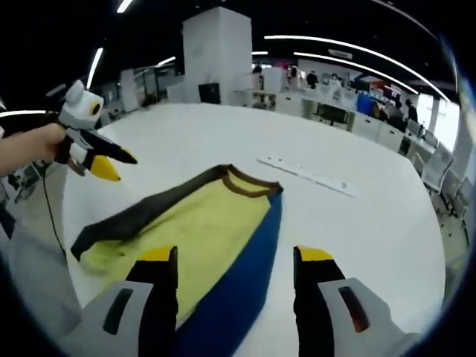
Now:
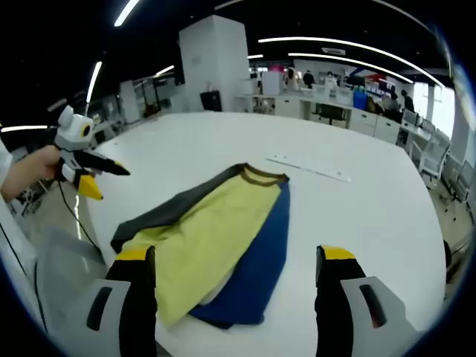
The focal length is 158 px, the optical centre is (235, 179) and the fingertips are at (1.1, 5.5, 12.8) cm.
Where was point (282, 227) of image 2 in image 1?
[269, 251]
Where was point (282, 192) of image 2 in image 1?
[272, 206]
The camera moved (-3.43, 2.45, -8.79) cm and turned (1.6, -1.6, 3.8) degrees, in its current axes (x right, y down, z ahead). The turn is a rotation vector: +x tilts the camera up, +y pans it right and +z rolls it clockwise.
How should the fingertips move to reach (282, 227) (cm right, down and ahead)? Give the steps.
Same point in image 1: (269, 251)
Lens distortion: too large to triangulate
Depth by eye ≈ 29.0 cm
Right of the camera ≈ 9.4 cm
Down from the camera ≈ 9.5 cm
From the fingertips = (right, down, depth) - fingertips = (9.4, 9.5, 29.0) - (1.1, 5.5, 12.8) = (8.3, 4.0, 16.2) cm
Between the fingers? no
